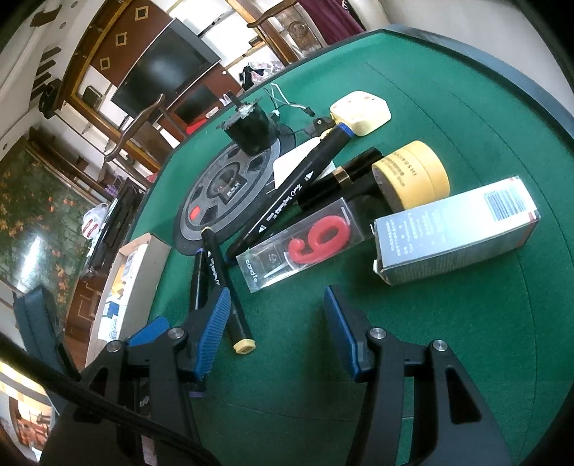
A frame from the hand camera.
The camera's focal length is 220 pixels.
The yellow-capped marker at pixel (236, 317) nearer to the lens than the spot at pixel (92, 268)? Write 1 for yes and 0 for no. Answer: 1
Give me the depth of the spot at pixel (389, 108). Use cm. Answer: The camera is 17.7cm from the spot at pixel (389, 108).
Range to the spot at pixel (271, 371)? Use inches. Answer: Maybe 4.8in.
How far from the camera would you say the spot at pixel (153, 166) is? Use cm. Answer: That's 255.7cm.
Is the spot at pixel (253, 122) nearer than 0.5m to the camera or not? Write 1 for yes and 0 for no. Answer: 1
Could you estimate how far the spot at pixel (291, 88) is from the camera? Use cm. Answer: Looks like 35.8cm.
